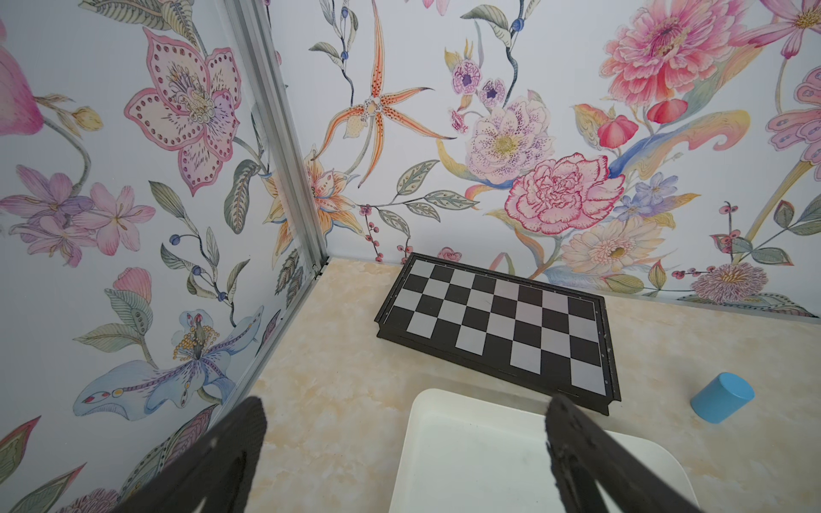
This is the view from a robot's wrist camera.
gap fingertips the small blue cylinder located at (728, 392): 42.2 cm.
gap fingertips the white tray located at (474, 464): 28.8 cm.
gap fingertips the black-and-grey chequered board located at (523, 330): 35.0 cm.
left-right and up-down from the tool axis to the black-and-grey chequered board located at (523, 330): Right by 16.2 cm / down by 18.6 cm.
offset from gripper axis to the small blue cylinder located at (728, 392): Right by 35.0 cm / down by 18.2 cm.
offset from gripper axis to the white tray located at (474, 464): Right by 7.5 cm / down by 25.1 cm.
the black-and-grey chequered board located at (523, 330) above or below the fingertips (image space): Above.
